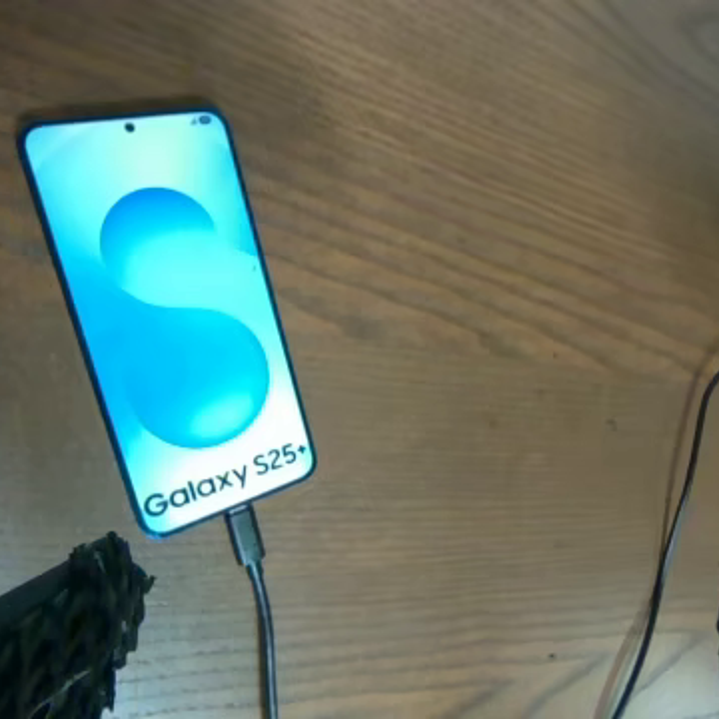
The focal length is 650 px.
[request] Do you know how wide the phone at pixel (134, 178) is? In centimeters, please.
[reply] 7.4 cm
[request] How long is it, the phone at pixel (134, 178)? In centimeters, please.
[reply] 15.4 cm
